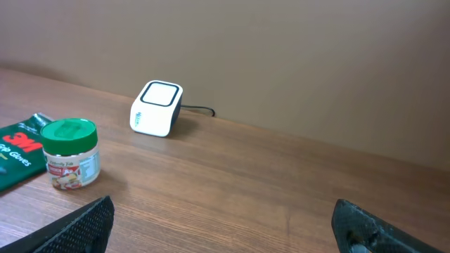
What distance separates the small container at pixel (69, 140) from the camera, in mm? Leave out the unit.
292
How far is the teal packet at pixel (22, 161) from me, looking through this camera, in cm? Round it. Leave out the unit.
33
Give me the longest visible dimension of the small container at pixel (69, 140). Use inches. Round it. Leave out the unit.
4
